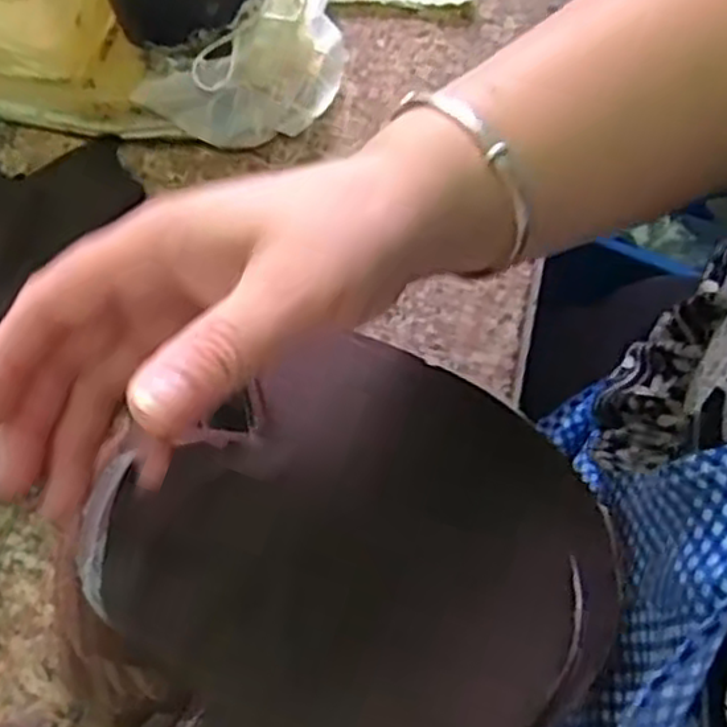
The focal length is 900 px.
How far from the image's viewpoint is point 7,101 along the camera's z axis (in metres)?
0.431

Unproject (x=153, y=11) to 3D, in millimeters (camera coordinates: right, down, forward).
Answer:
(-90, -151, 378)

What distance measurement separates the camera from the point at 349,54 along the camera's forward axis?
462 mm

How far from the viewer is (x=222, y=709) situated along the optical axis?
0.308 meters

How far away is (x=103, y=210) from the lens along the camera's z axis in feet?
1.341

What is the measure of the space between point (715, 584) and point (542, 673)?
74 millimetres

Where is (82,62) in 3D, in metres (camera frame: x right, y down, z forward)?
(-0.127, -0.136, 0.397)

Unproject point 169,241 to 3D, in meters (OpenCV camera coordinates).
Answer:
(-0.054, -0.034, 0.245)

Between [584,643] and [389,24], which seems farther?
[389,24]

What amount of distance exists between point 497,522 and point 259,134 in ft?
0.729

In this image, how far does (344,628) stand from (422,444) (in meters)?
0.071

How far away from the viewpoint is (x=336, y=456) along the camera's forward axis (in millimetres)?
330

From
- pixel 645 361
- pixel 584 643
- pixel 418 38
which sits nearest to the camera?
pixel 584 643

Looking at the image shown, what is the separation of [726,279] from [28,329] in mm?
327

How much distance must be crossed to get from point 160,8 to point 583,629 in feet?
0.981

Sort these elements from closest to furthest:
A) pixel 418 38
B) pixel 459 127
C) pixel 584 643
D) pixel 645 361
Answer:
pixel 459 127
pixel 584 643
pixel 645 361
pixel 418 38

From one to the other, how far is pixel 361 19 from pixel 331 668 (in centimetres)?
32.6

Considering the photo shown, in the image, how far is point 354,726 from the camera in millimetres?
303

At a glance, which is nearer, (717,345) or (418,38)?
(717,345)

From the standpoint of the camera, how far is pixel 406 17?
0.467 m

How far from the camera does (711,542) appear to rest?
0.910 ft

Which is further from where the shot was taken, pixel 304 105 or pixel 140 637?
pixel 304 105

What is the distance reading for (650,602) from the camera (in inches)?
12.45
